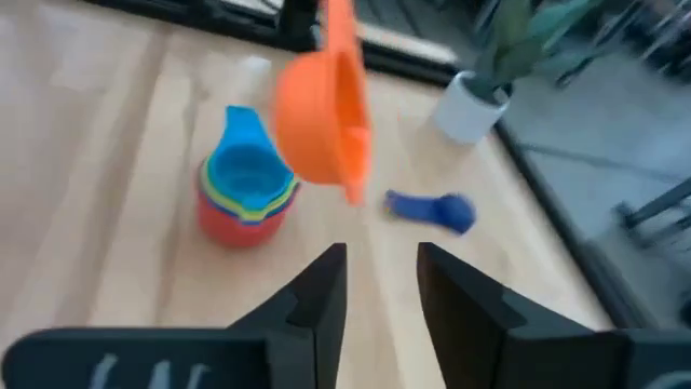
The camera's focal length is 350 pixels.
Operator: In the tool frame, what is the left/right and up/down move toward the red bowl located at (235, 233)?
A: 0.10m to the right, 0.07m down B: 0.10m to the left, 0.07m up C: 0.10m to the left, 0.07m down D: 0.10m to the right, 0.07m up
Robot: C
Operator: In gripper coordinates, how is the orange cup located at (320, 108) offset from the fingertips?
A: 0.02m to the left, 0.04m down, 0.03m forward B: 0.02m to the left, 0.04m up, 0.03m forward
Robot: B
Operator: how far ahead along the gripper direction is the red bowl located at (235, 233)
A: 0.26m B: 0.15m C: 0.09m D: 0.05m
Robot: B
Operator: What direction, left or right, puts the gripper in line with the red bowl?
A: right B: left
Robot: B
